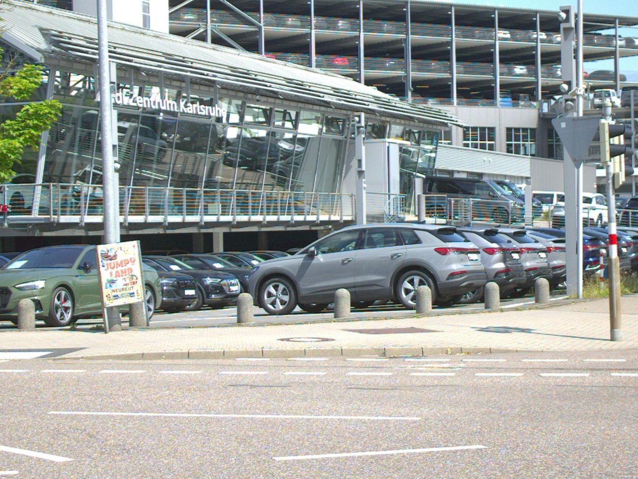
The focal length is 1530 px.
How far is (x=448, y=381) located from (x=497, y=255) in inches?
563

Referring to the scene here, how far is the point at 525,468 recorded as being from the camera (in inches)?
388

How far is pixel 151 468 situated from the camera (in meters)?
10.0

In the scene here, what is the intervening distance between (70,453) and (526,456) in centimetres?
320

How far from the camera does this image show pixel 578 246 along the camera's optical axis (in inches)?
1394

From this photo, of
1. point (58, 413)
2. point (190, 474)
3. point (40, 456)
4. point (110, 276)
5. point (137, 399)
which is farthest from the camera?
point (110, 276)

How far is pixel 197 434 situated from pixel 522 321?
12870 millimetres

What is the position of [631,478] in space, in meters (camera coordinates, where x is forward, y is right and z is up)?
(9.39, 1.92, -1.46)

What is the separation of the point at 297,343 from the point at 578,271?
15816mm

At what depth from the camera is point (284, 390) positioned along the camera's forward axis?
15230 millimetres

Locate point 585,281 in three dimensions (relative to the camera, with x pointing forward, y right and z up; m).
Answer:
(31.74, 5.54, -0.86)

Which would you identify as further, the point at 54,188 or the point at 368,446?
the point at 54,188

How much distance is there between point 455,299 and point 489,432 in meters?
17.6

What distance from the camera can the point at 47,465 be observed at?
10218mm

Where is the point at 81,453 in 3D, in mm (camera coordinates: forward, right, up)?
(10767, -1682, -1499)

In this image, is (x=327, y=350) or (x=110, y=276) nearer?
(x=327, y=350)

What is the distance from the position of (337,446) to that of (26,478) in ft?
8.04

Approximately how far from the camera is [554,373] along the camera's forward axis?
16541mm

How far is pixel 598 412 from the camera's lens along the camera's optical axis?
12.9 meters

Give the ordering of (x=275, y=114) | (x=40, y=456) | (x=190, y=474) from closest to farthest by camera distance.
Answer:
(x=190, y=474) → (x=40, y=456) → (x=275, y=114)

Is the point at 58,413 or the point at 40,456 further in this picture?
the point at 58,413

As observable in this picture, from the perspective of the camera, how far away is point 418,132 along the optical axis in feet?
234

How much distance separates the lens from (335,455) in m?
10.5
